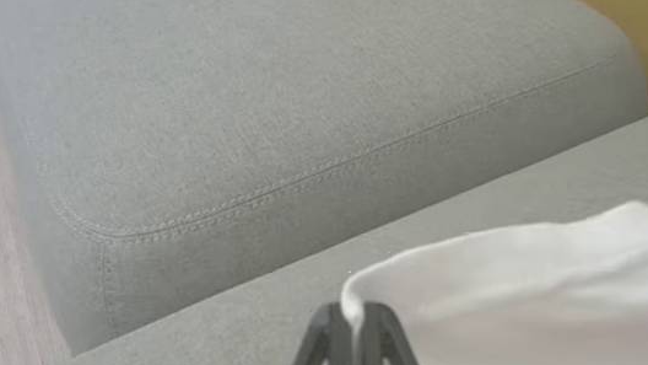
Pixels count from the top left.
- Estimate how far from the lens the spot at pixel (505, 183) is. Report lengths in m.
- Around 0.388 m
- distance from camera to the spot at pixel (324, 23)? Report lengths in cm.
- Around 55.8 cm
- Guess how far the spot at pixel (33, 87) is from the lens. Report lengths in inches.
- Around 22.3 in
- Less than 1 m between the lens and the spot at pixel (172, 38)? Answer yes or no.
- Yes
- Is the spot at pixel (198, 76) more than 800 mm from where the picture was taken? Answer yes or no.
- No
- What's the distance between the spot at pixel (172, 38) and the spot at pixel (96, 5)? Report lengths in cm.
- Around 13.9 cm
